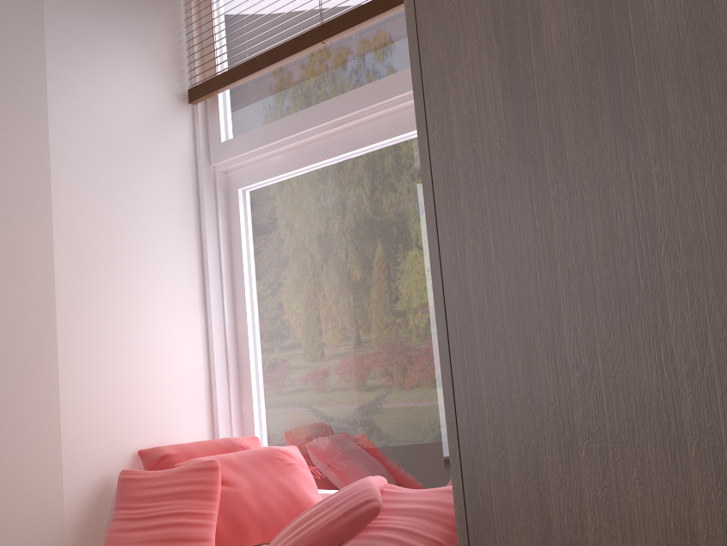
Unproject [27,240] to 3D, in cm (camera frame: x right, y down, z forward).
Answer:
(-105, -10, 235)

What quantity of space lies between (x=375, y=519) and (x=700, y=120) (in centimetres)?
123

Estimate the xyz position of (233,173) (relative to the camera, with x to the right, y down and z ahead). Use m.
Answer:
(-0.50, -0.38, 2.93)

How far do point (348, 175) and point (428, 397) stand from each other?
79cm

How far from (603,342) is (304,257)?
1.56 meters

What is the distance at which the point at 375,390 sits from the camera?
2.47 meters

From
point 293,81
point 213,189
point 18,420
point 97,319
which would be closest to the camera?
point 18,420

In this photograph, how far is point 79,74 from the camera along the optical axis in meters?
2.57

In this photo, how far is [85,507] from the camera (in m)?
2.34

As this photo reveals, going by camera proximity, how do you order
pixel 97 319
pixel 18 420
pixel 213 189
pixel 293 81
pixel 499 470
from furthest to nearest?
pixel 213 189 > pixel 293 81 > pixel 97 319 > pixel 18 420 > pixel 499 470

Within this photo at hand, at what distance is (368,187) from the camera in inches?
99.6

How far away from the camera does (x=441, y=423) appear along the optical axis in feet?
7.56

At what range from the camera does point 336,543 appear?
71.5 inches

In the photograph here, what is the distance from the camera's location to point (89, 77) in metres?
2.60

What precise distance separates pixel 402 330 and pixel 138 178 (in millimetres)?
1090

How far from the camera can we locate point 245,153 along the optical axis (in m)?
2.81

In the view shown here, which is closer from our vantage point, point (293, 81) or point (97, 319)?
point (97, 319)

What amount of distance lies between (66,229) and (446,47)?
4.91ft

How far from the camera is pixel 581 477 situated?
4.21 ft

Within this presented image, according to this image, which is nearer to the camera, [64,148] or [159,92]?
[64,148]

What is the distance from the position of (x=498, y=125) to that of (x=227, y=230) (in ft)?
5.55

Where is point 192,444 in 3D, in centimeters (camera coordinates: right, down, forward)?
(-58, 58, 256)

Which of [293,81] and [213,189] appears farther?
[213,189]
